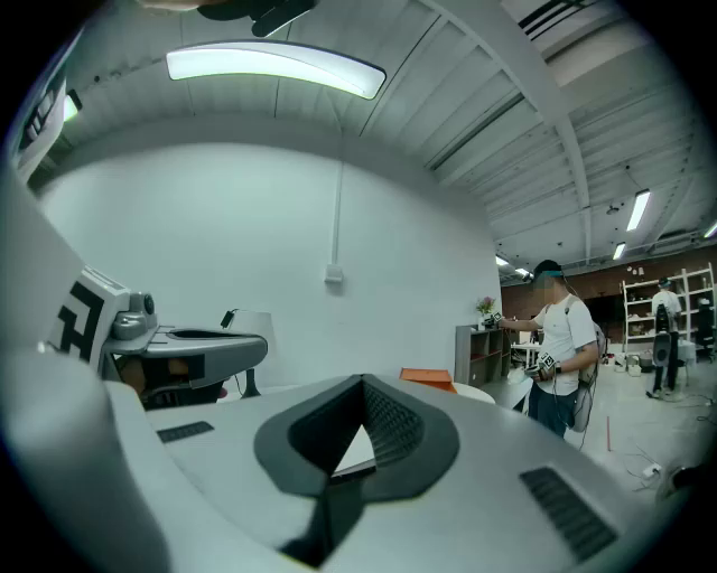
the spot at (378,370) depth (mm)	947
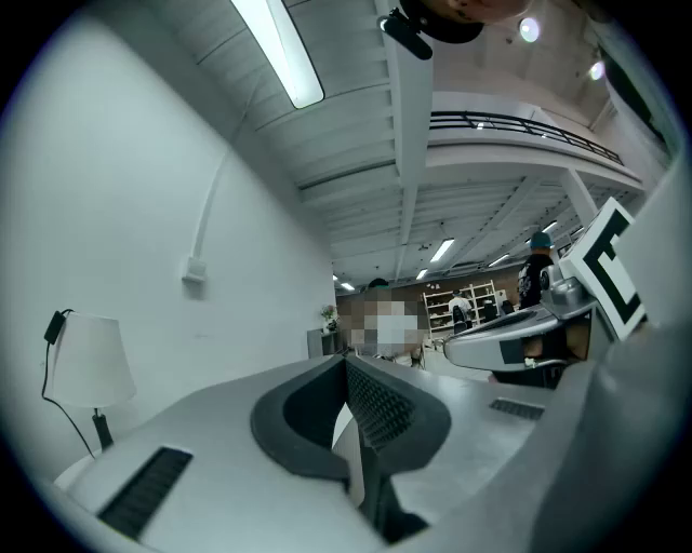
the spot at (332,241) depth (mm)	3095
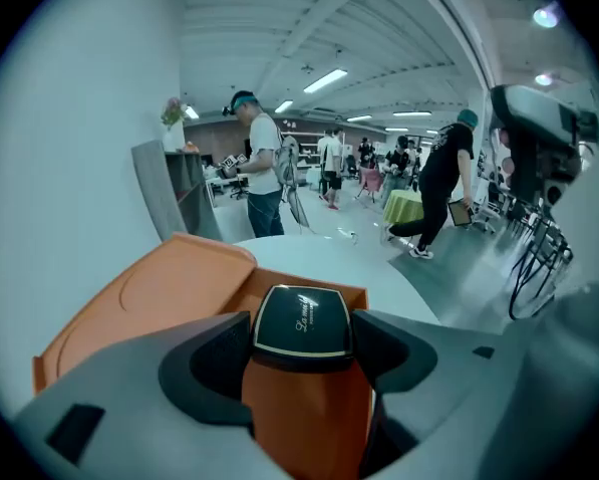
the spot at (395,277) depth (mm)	217
